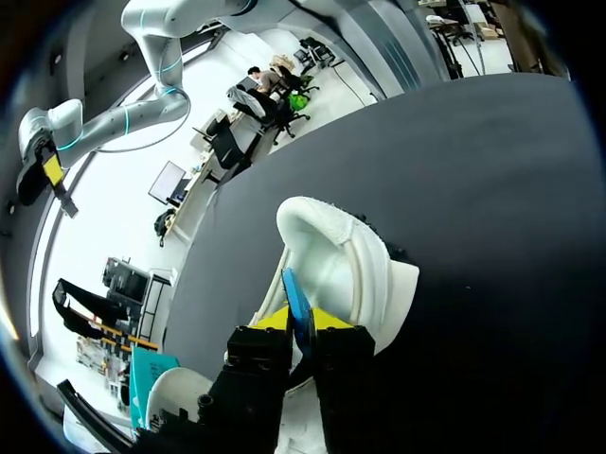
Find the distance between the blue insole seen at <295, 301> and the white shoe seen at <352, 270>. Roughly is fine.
about 4 cm

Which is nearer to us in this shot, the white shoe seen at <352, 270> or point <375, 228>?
the white shoe seen at <352, 270>

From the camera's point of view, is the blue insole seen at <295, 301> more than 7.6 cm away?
yes

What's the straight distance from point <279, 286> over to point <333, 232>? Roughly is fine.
about 6 cm

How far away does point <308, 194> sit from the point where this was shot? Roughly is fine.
about 32 cm

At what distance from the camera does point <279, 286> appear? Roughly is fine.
about 15 cm

